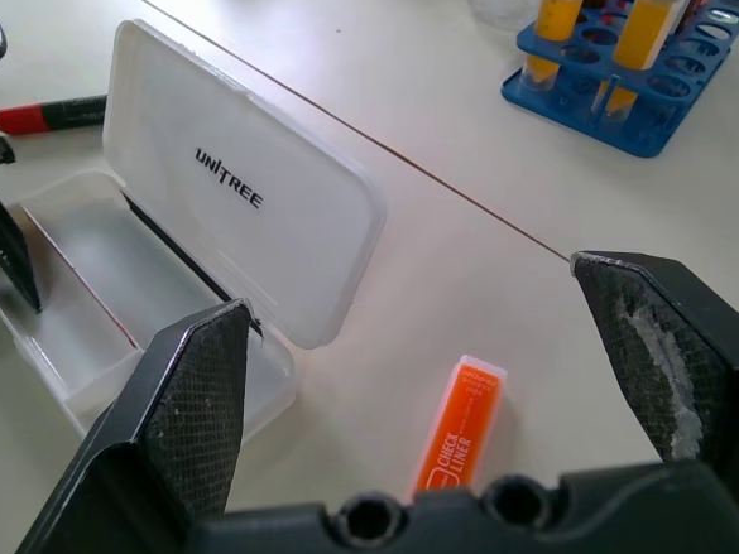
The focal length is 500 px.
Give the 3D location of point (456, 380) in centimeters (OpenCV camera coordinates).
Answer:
(4.0, 4.8, 23.1)

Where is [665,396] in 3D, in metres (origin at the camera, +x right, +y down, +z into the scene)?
(0.043, 0.018, 0.072)

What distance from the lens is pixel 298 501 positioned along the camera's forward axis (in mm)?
205

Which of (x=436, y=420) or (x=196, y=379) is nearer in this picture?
(x=196, y=379)

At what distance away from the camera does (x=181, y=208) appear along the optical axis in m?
0.26

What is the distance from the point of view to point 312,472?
21.3 cm

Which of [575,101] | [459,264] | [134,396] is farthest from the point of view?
[575,101]

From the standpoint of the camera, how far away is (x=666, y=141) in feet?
1.21

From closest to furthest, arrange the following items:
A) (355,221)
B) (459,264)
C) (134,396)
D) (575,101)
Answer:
(134,396)
(355,221)
(459,264)
(575,101)

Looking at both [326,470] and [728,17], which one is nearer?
[326,470]

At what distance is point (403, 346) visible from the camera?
25.9 centimetres

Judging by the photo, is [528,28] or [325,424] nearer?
[325,424]

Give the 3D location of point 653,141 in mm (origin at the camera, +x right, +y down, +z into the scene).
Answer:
(214, -102, 372)

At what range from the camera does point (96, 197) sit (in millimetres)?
293

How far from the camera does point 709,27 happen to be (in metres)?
0.40

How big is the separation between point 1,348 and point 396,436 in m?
0.19

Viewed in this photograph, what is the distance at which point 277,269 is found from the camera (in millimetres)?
227

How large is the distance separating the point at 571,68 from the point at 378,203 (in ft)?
0.81

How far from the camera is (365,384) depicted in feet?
0.80

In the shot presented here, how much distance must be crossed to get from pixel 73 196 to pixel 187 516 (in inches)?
11.04

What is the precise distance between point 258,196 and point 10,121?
0.720ft

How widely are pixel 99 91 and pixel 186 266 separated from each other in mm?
186

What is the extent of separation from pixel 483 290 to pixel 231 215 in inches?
5.74
